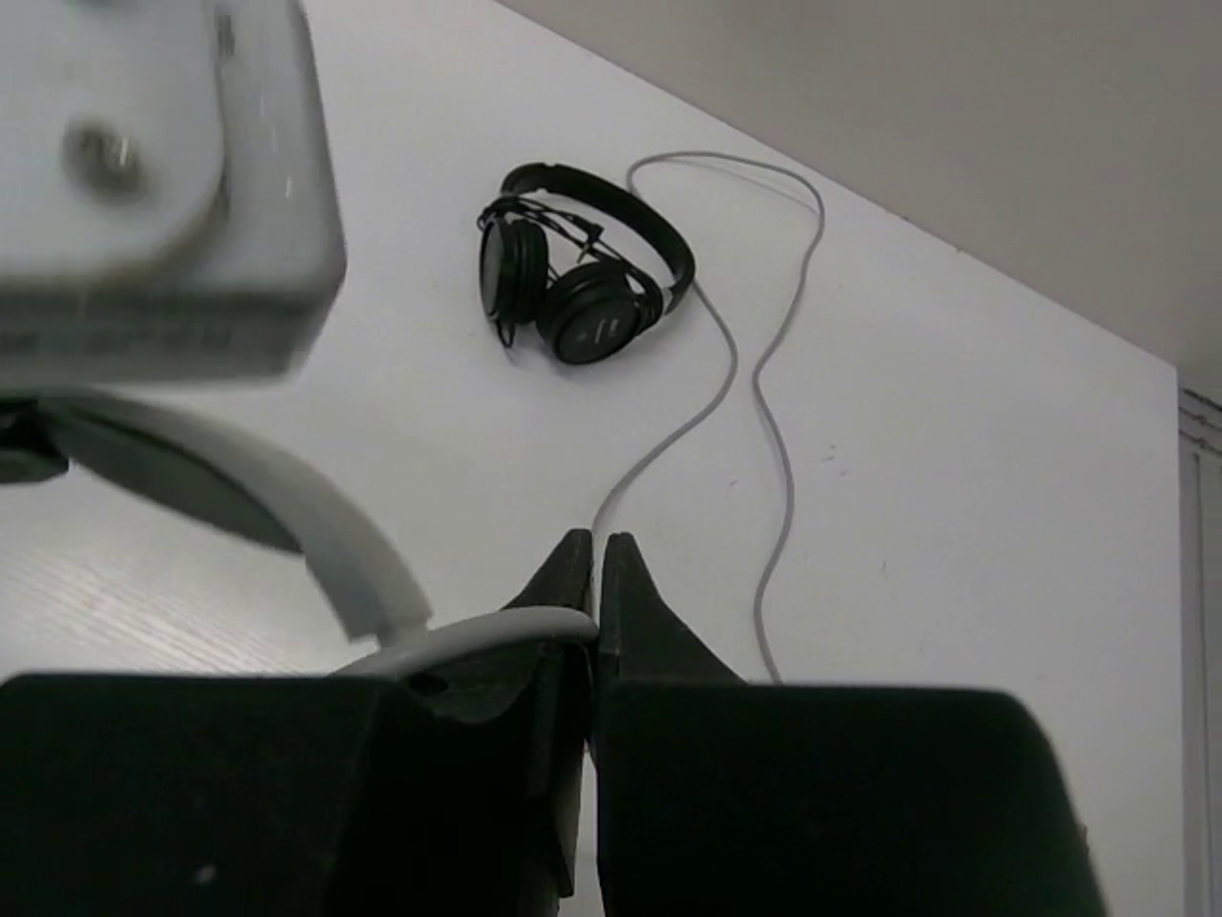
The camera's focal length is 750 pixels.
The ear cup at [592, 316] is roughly 65 millimetres across.
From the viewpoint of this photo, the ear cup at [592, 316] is 471 millimetres away.
